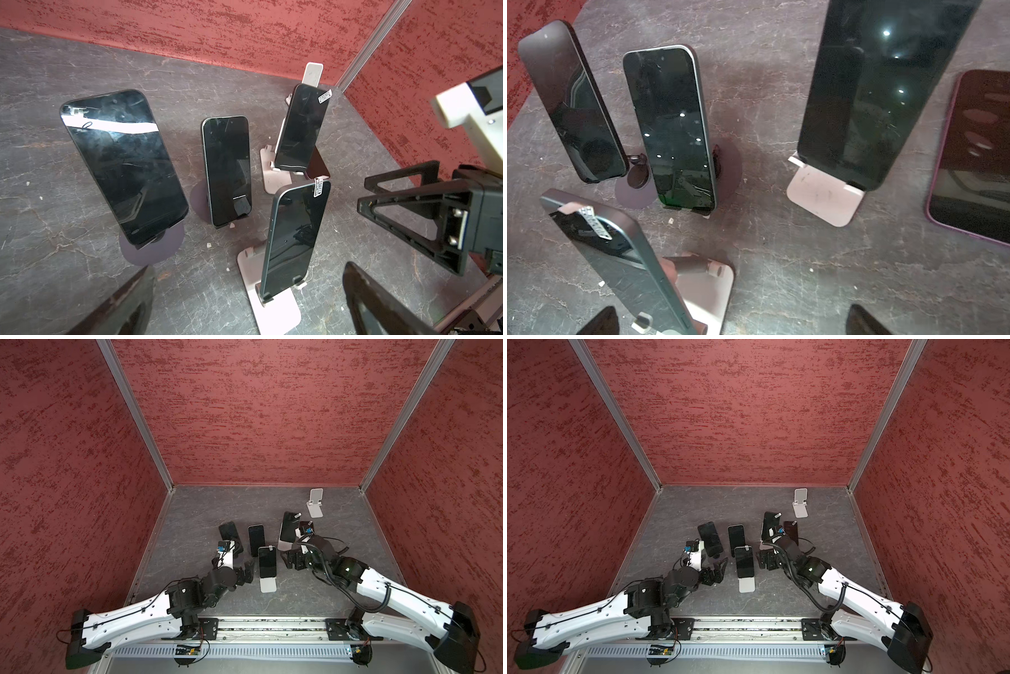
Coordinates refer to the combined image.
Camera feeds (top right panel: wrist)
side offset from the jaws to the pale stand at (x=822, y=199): Right 0.09 metres.
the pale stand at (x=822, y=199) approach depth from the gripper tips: 0.15 metres.
